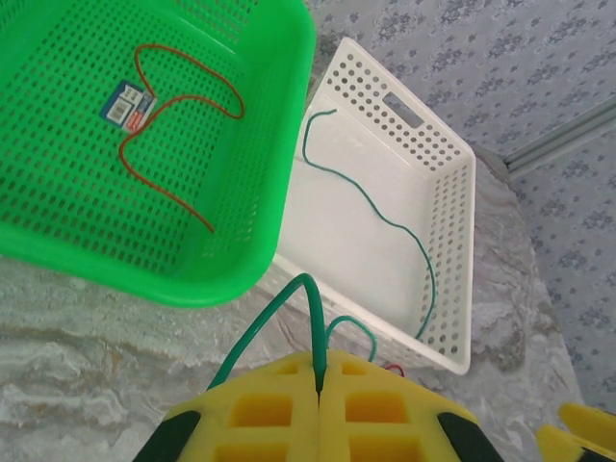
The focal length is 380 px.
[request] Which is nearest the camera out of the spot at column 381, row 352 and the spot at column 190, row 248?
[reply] the spot at column 190, row 248
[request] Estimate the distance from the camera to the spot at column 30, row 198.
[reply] 0.275 metres
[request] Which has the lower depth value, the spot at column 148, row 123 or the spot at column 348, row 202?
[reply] the spot at column 148, row 123
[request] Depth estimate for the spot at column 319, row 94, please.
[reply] 0.518 metres
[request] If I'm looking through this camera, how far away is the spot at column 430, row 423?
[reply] 0.060 metres
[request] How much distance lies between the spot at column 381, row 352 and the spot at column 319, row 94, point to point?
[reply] 0.344 metres
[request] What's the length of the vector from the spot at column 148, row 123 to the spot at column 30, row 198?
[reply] 0.120 metres
